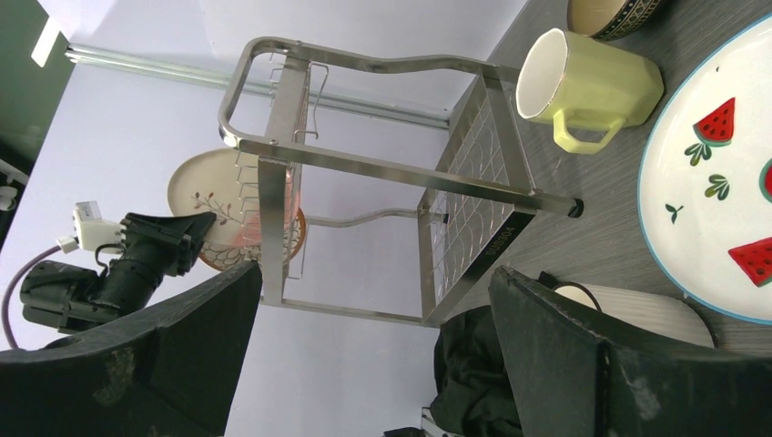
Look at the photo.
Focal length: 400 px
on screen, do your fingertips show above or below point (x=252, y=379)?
above

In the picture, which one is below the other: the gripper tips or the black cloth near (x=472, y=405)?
the black cloth near (x=472, y=405)

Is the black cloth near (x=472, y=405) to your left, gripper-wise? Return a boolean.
false

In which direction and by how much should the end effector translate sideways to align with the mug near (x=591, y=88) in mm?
right 185 mm

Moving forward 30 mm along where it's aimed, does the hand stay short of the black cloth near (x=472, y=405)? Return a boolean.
true

